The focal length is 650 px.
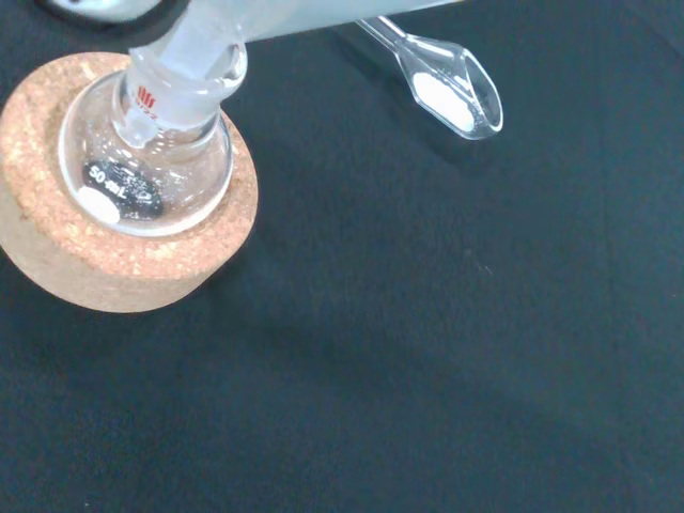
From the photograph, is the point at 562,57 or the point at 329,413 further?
the point at 562,57

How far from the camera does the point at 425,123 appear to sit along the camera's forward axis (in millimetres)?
337

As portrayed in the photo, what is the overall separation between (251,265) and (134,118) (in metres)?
0.08

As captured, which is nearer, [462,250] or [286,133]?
[286,133]

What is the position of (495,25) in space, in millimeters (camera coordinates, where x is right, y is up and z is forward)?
(96, 148, 419)

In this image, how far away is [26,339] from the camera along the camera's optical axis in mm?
188

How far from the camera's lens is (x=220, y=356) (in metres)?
0.22

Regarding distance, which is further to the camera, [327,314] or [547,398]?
[547,398]

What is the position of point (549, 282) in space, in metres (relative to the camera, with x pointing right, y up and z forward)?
(0.108, -0.013, 0.345)

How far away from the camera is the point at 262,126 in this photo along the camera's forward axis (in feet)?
0.89

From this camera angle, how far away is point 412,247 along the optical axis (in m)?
0.29

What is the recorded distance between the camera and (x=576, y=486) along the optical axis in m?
0.30

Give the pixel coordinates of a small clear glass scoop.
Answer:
(449,90)

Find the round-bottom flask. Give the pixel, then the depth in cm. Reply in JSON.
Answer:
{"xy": [151, 160], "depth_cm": 18.3}

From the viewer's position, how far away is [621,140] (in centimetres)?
45.7

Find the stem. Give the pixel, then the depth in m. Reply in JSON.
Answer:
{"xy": [198, 48], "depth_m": 0.144}

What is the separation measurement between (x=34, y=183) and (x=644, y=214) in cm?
38.2

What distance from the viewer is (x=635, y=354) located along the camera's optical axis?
365 mm

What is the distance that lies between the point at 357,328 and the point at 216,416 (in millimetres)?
70

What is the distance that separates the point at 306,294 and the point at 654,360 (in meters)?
0.23

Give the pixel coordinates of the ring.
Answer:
(119, 236)
